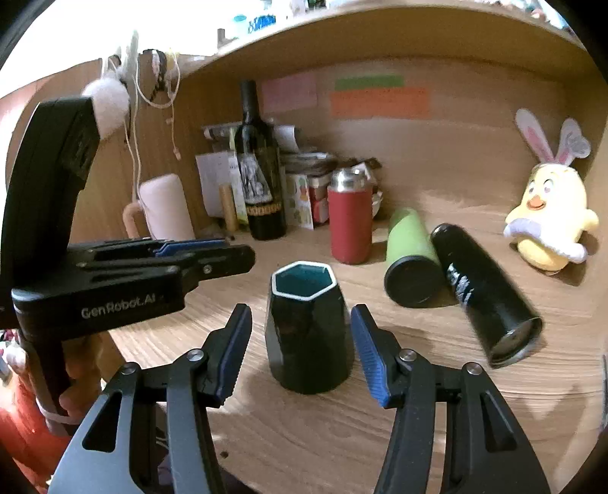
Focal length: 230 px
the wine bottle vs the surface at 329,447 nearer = surface at 329,447
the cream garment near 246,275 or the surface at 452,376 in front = No cream garment in this image.
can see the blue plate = No.
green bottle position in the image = 410,258
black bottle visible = Yes.
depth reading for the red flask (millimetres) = 304
